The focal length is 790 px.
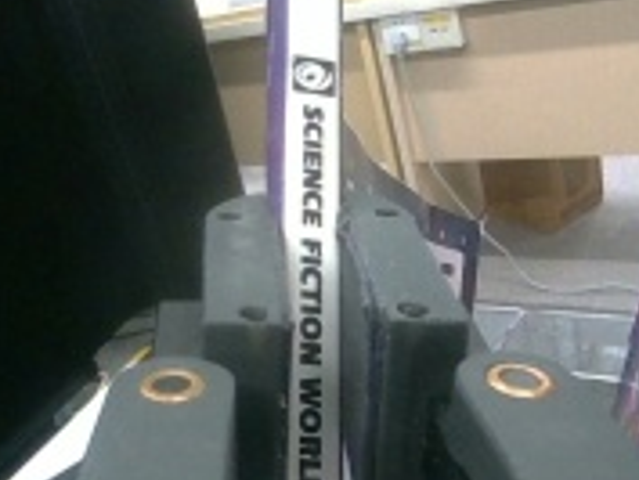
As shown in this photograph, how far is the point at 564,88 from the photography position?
1.561 metres

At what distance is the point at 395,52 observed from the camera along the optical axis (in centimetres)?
166.8

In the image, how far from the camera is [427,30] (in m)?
1.610

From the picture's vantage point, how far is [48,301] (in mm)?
1642

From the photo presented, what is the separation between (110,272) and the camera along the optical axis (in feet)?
5.880

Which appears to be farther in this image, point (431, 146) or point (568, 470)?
point (431, 146)

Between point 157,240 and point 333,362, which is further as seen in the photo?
point 157,240

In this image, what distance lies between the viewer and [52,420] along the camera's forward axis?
5.472 ft

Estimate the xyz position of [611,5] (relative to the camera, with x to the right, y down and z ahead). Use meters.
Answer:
(0.514, -0.419, 1.439)

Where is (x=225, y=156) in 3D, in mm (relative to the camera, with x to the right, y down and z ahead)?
(-190, -166, 1551)

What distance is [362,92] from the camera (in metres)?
1.755

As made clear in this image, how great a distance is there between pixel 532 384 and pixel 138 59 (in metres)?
1.510

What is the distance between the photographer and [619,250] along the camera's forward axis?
1.896 meters

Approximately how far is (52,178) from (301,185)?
1611mm

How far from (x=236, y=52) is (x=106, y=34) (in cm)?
42.7

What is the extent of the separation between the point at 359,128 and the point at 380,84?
5.12 inches

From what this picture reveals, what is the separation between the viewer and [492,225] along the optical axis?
2.106 meters

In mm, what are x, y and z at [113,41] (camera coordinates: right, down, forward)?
(-403, -388, 1485)

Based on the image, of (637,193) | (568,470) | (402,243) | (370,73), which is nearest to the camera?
(568,470)

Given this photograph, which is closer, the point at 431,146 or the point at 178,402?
the point at 178,402

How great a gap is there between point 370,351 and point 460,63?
1.609 meters

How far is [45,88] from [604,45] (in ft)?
3.555

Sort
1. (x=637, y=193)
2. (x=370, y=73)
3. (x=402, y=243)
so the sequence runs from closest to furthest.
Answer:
(x=402, y=243)
(x=370, y=73)
(x=637, y=193)
